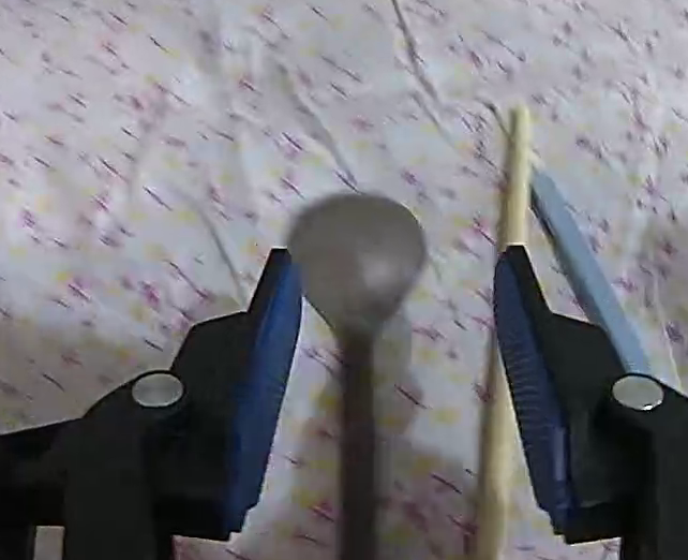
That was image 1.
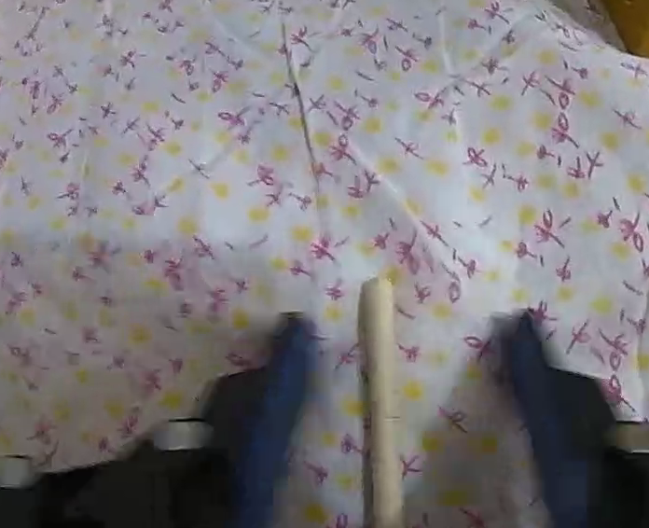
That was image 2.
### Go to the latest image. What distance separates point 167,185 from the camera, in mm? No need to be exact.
147

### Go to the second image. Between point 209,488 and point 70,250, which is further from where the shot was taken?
point 70,250

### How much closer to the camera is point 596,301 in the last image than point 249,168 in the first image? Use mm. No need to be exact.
69

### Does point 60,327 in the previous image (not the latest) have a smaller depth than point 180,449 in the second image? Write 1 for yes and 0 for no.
0

